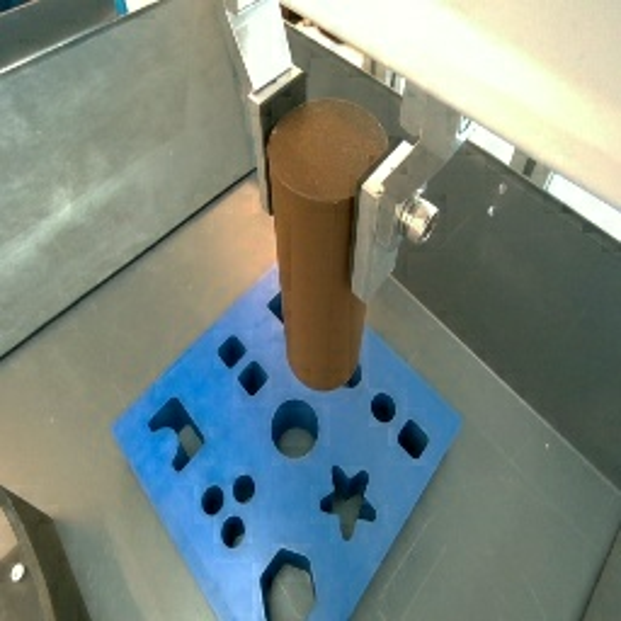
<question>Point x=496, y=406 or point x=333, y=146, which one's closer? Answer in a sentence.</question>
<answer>When point x=333, y=146 and point x=496, y=406 are compared by distance to the camera, the closer is point x=333, y=146.</answer>
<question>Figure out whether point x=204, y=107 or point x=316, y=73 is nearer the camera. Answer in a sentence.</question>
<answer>Looking at point x=316, y=73 and point x=204, y=107, the camera sits closer to point x=316, y=73.</answer>
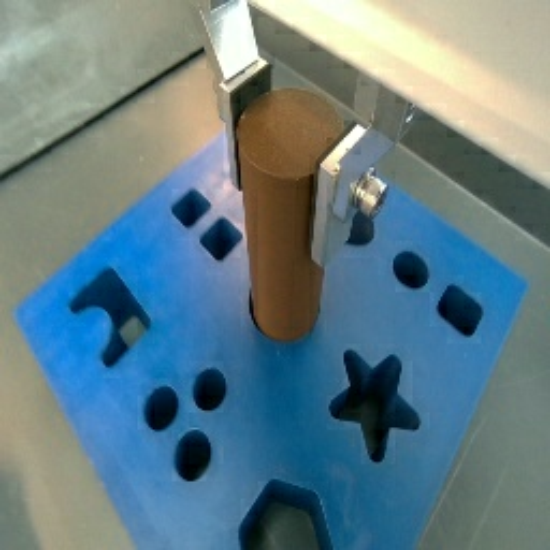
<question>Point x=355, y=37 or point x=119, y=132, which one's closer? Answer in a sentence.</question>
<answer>When point x=119, y=132 and point x=355, y=37 are compared by distance to the camera, the closer is point x=355, y=37.</answer>
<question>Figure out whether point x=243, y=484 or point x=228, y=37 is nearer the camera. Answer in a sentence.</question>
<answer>Looking at point x=228, y=37 and point x=243, y=484, the camera sits closer to point x=228, y=37.</answer>
